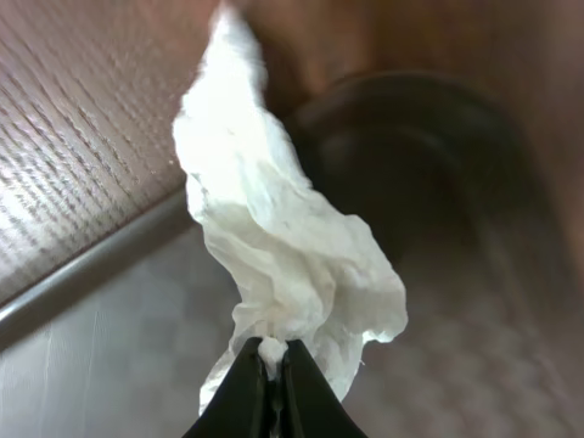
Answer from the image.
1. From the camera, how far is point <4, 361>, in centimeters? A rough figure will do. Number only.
12
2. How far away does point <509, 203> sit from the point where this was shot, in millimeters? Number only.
142
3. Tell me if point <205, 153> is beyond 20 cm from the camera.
No
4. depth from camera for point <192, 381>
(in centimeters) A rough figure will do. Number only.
13
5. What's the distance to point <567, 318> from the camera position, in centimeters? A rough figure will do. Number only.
16
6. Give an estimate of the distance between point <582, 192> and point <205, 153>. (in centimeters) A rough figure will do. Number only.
14
